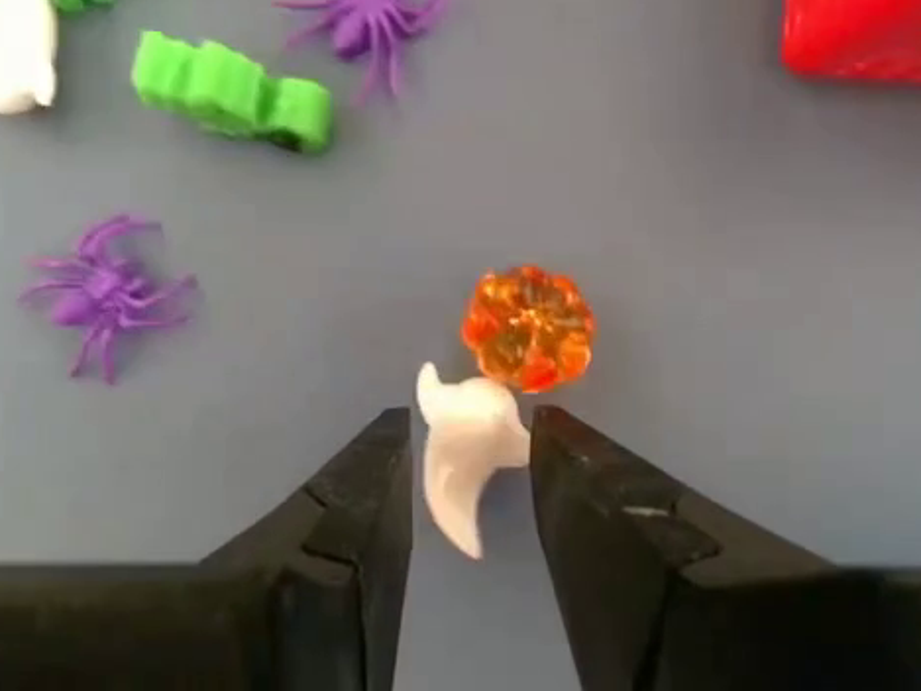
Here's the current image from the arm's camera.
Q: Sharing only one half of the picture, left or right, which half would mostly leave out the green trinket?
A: right
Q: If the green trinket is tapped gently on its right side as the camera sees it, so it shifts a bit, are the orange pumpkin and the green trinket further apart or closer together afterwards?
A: further apart
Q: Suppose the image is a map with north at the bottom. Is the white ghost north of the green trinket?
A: yes
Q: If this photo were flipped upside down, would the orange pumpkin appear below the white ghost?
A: yes
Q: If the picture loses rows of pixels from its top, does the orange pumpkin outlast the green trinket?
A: yes
